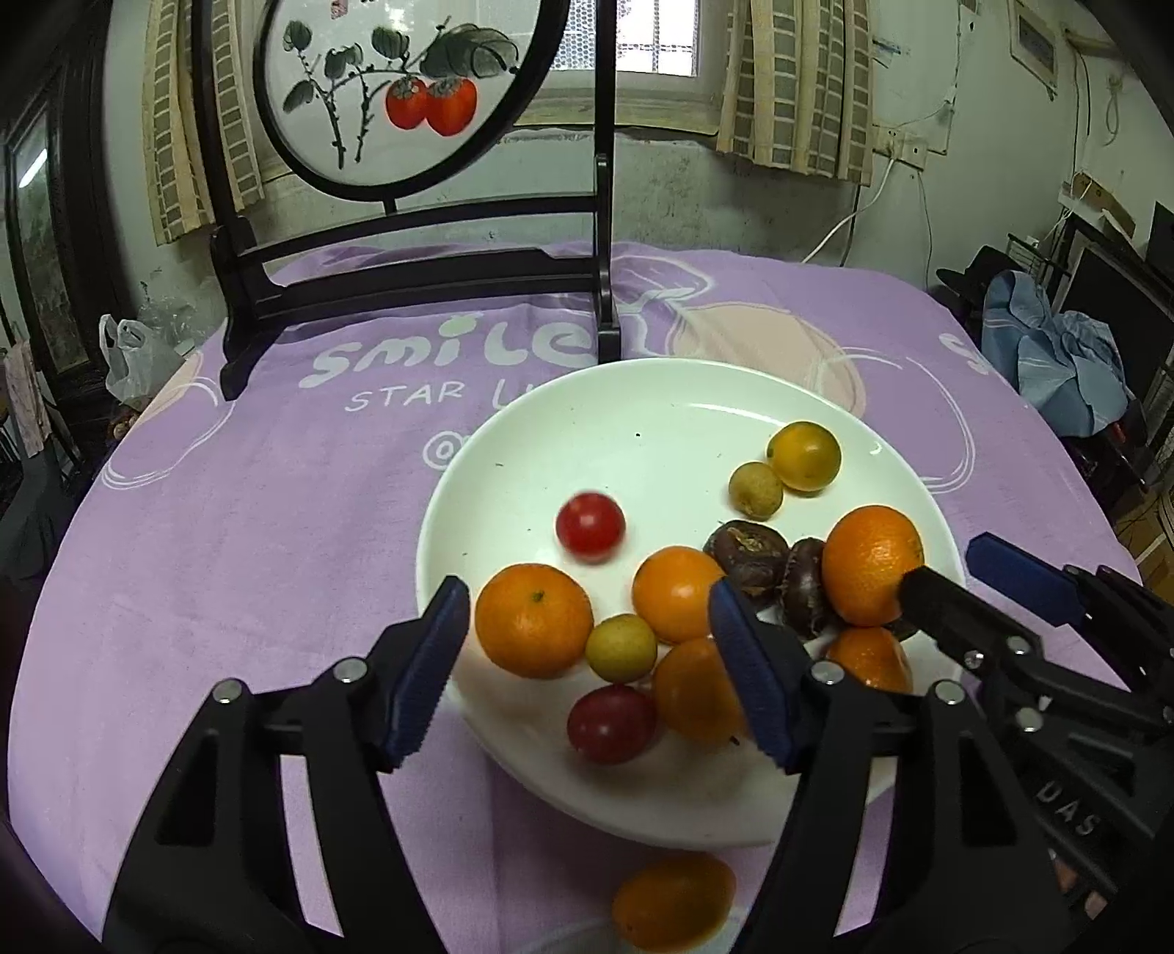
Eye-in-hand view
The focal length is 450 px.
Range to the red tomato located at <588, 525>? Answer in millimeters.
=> 188 millimeters
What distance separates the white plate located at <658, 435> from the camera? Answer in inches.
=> 10.3 inches
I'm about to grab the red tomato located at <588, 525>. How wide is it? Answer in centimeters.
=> 2.8 centimeters
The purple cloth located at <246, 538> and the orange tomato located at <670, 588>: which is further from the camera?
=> The purple cloth
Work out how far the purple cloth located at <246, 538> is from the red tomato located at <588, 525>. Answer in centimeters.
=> 19.9 centimeters
